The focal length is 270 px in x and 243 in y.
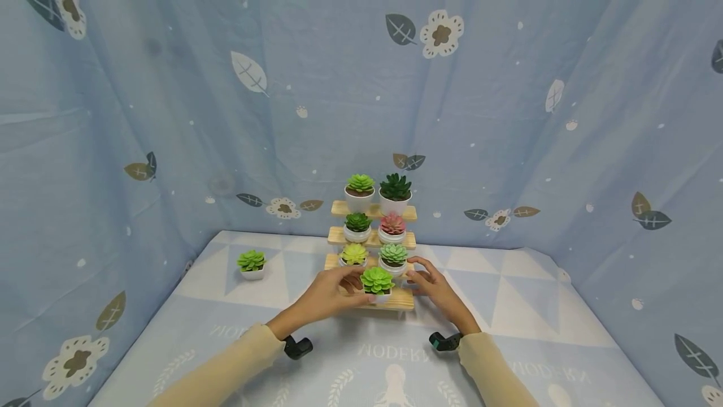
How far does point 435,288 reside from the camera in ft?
1.825

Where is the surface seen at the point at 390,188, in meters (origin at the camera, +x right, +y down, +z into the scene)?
(0.056, -0.037, 0.568)

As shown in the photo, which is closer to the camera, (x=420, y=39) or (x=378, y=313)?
(x=420, y=39)

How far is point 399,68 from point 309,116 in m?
0.202

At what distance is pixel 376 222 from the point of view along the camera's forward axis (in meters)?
0.627

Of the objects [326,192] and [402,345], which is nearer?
[402,345]

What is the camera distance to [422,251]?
31.52 inches

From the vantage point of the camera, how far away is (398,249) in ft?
1.824

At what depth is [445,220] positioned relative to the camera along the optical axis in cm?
76.7

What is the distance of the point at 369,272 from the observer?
492mm

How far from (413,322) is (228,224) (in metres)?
0.596

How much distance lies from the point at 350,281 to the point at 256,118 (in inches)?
16.43

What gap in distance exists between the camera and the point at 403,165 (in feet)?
2.129

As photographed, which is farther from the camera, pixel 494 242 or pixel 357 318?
pixel 494 242

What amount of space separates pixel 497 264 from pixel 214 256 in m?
0.784

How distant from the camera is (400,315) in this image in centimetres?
59.8

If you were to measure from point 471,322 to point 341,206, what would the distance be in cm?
37.6

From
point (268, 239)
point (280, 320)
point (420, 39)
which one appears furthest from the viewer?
point (268, 239)

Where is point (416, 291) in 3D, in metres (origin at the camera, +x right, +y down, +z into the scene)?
(0.127, 0.235, 0.650)

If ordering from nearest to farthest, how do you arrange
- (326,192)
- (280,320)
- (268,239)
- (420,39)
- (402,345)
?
1. (280,320)
2. (420,39)
3. (402,345)
4. (326,192)
5. (268,239)

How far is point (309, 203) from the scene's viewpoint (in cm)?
71.7

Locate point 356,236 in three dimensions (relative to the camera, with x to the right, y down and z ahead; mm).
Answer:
(-17, 76, 563)

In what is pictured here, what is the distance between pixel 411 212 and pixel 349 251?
0.183 m
